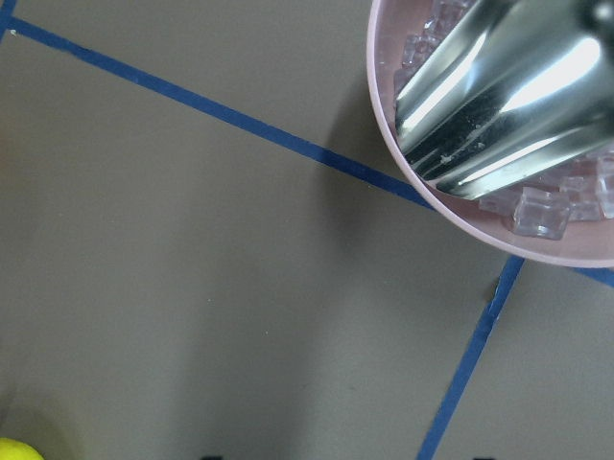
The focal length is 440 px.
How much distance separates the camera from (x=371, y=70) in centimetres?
21.2

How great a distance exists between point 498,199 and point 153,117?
0.235m

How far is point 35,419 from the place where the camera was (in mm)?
325

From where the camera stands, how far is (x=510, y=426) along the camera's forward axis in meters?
0.299

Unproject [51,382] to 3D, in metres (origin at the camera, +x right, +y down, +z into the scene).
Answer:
(-0.188, 0.113, 0.324)

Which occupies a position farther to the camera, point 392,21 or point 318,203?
point 318,203

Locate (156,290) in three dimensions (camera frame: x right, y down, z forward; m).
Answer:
(-0.108, 0.045, 0.317)

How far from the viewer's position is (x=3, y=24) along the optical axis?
1.058 ft

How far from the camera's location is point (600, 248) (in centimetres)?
22.0

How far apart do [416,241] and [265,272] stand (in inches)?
4.20

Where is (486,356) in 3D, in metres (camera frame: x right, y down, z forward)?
(0.121, 0.086, 0.299)

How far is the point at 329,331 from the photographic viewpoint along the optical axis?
308 mm

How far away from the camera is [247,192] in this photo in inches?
12.23

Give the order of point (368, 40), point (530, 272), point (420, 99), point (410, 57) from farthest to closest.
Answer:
point (530, 272)
point (410, 57)
point (420, 99)
point (368, 40)

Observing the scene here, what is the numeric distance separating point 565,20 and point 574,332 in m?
0.195

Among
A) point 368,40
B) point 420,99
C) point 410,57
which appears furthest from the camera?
point 410,57

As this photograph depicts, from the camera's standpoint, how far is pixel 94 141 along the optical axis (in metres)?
0.319

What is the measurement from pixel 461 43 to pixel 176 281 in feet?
0.771

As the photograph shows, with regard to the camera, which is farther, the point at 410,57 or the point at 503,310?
the point at 503,310

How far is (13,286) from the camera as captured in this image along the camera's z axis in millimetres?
325

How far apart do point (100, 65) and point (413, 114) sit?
0.227 m

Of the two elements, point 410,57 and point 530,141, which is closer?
point 530,141

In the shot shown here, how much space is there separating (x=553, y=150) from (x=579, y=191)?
0.043 meters
